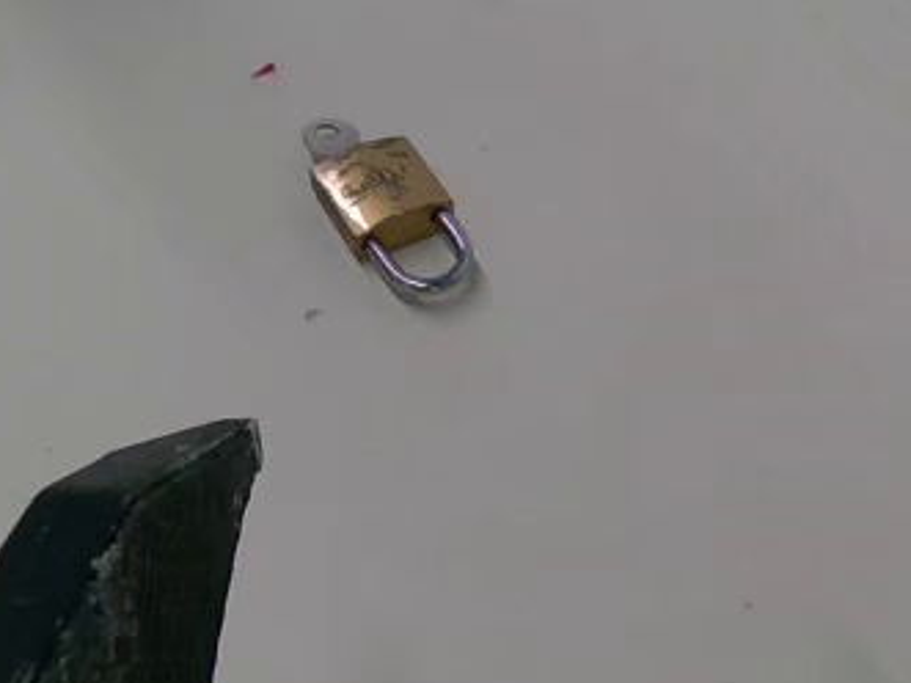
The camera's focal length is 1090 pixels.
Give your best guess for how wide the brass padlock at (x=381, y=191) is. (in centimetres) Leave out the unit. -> 2.4
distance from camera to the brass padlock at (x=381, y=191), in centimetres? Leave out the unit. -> 22.6
